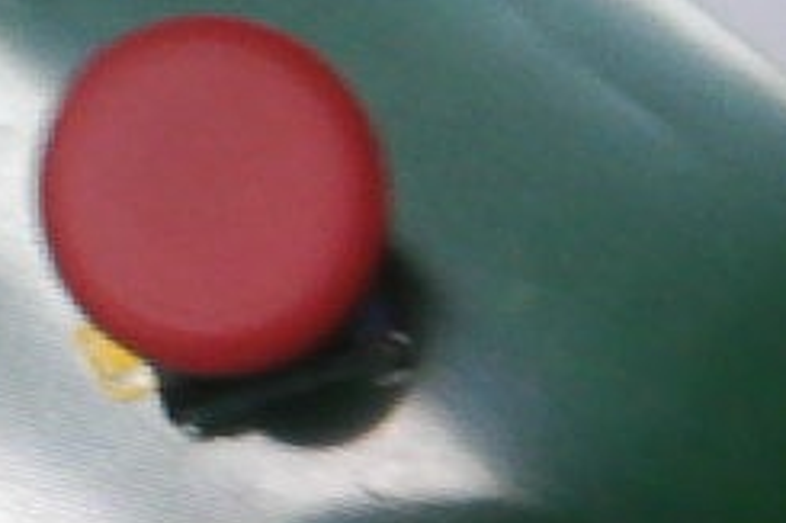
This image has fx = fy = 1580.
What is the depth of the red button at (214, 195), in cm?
17.3
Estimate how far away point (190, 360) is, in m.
0.175
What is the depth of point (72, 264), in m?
0.175
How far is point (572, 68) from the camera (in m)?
0.238
